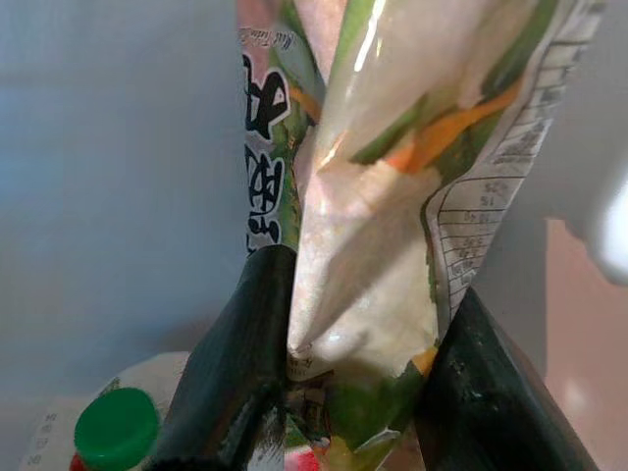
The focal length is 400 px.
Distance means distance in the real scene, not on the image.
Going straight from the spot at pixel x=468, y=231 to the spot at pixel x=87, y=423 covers 0.179 m.
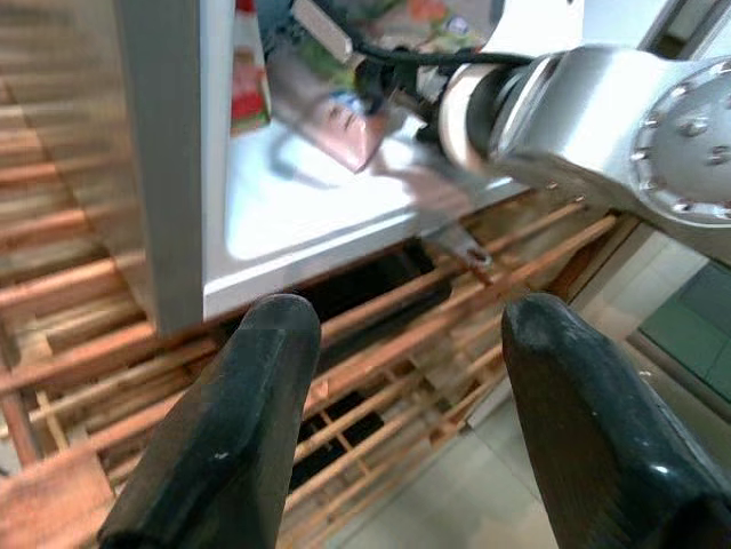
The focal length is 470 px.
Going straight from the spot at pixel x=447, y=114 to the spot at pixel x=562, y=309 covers 0.171 m.
